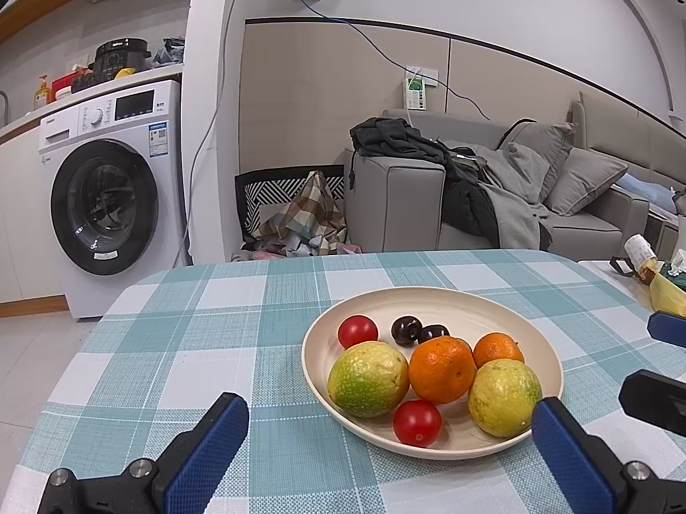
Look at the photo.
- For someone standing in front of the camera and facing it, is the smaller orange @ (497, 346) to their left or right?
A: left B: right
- A: left
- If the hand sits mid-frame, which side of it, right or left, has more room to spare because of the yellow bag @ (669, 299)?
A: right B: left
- B: left
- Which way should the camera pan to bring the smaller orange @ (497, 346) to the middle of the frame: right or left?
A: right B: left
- A: right
